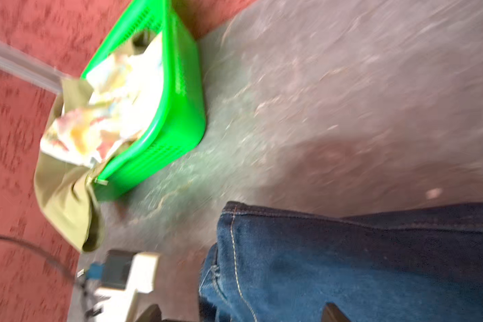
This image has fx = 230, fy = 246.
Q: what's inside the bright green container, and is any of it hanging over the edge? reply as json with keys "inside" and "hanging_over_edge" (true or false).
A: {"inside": "pieces of cloth", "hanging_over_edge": true}
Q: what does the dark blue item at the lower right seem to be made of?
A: it seems to be made of denim.
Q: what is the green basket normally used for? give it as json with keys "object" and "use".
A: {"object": "green basket", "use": "holding and carrying things such as laundry"}
Q: The gripper must shift which way to line up with the spot at pixel x=63, y=197, left or right?
A: left
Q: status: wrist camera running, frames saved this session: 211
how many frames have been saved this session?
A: 211 frames
Q: which direction should the robot hand go, and how much, to face the green perforated basket at pixel x=184, y=94 straight on
(Unit: meters) No need to be exact.
A: left by 0.07; up by 0.05
